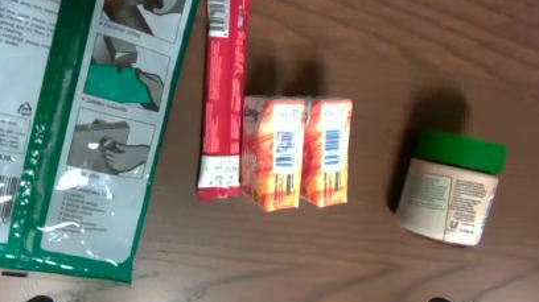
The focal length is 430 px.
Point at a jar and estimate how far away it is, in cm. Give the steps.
Pixel: (456, 169)
Edges: (434, 239), (465, 137)
Span in the image = sqrt((465 - 434)^2 + (239 - 137)^2) = 107 px
Physical span ≈ 8.2 cm
Depth = focal length * physical span / span in the image = 430 * 8.2 / 107 = 33.0 cm
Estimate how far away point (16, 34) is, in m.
0.255
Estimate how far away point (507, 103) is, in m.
0.396
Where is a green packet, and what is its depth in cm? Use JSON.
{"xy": [79, 1], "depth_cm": 26.0}
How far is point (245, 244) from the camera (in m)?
0.345
